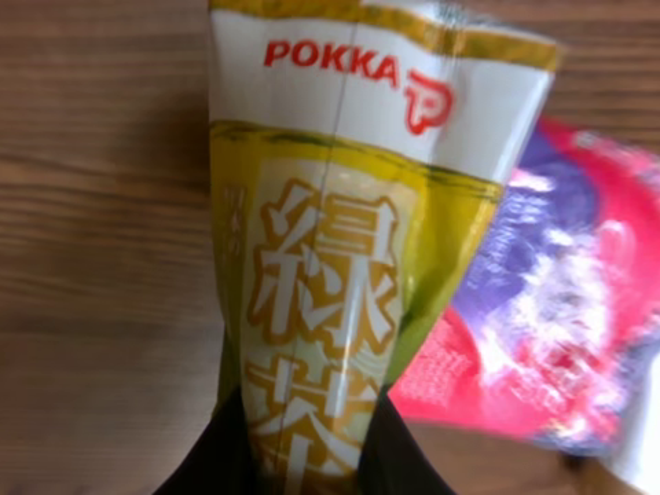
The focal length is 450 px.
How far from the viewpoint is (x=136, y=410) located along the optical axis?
0.212 m

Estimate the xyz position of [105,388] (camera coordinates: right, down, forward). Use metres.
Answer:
(-0.109, 0.068, 0.206)

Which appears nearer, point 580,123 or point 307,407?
point 307,407

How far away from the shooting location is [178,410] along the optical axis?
0.710ft

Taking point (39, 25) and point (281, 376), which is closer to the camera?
point (281, 376)

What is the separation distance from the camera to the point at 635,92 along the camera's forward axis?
0.225m

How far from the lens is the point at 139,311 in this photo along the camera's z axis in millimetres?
201

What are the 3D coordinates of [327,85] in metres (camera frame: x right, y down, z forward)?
(0.000, -0.023, 0.063)

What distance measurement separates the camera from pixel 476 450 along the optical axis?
0.848 feet

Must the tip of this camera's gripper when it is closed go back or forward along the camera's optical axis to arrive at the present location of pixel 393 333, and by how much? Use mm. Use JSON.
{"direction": "back", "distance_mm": 27}

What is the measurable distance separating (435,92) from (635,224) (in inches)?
5.53

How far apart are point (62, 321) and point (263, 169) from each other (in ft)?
0.584

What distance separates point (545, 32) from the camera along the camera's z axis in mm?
209

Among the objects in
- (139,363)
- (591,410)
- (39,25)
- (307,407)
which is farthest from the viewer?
(139,363)

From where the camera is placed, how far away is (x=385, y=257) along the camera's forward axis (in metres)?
0.065

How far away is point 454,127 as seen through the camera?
0.234 feet

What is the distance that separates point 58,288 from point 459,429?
220 millimetres

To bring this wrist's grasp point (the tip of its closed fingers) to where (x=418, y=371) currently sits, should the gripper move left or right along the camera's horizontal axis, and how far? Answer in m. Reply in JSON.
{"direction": "right", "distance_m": 0.042}

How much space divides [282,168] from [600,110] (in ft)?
0.711

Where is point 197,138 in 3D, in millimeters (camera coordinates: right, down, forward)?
(-57, -47, 188)

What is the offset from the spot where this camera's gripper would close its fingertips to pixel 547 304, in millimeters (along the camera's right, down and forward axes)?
(89, -13, 77)

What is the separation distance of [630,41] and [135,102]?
0.227 m

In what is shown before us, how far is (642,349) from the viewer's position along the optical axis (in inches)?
7.36

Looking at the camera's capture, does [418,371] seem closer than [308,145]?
No

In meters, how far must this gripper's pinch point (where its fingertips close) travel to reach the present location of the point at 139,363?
0.141

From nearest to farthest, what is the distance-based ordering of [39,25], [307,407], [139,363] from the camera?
[307,407] < [39,25] < [139,363]

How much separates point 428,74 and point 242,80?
0.028 meters
